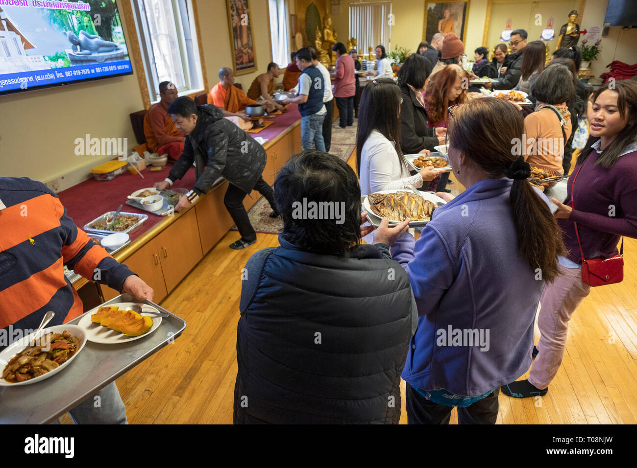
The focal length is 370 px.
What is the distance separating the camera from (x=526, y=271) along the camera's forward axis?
99cm

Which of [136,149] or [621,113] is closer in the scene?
[621,113]

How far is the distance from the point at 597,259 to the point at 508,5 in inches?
410

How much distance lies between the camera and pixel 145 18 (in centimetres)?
389

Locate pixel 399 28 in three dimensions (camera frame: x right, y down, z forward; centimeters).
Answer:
(225, -574, 1035)

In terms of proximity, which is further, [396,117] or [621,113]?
[396,117]

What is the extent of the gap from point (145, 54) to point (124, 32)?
39cm

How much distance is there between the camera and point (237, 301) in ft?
9.03

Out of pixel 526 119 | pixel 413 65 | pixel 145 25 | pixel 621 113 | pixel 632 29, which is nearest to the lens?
pixel 621 113

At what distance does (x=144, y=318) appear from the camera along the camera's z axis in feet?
3.96

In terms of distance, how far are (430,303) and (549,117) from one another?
1588 mm

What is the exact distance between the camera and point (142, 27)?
3.78 m

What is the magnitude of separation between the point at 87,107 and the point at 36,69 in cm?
53

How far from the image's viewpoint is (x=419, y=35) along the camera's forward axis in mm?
10227

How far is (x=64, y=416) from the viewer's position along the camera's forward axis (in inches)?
72.2

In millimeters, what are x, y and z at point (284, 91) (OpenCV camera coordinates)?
(-603, -2531, 6574)

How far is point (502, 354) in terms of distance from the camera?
1130mm

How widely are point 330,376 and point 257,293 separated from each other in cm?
26

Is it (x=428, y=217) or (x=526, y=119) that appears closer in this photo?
(x=428, y=217)

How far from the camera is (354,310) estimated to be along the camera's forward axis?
0.82 m

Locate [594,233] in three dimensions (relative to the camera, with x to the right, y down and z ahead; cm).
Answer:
(116, 0, 156)

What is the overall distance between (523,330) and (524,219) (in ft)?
1.28
